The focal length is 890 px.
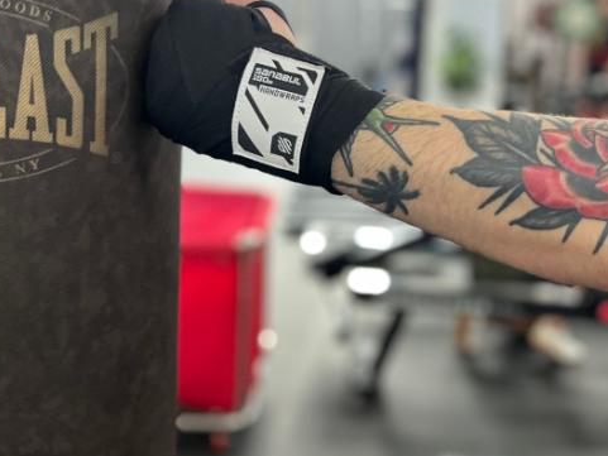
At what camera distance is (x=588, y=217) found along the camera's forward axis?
2.01 feet

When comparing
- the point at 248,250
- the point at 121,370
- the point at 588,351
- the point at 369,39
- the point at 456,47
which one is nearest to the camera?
the point at 121,370

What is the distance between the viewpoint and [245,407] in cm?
319

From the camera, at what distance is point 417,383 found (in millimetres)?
3651

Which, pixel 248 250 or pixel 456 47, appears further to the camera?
pixel 456 47

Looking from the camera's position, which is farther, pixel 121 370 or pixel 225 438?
pixel 225 438

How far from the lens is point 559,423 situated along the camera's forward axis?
3.29 meters

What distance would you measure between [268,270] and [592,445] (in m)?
1.35

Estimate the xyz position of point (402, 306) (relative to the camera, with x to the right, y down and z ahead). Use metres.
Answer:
(0.37, 0.29, 3.34)

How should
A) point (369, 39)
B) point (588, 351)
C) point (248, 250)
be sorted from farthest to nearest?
point (369, 39) > point (588, 351) > point (248, 250)

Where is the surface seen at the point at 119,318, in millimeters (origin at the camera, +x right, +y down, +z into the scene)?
(-148, 73, 736)

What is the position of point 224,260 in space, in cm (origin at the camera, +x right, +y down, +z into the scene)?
(-25, 10, 289)

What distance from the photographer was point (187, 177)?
4.52 meters

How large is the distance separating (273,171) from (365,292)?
8.55 feet

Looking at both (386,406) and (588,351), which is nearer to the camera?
(386,406)

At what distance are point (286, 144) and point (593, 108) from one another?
216 inches

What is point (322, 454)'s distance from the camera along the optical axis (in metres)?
3.02

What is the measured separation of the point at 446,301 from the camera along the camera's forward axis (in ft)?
10.5

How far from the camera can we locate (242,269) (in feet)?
9.54

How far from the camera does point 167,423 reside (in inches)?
32.4

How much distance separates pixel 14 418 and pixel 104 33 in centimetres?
30

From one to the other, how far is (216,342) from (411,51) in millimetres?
4939

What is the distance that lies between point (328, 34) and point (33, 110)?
840 centimetres
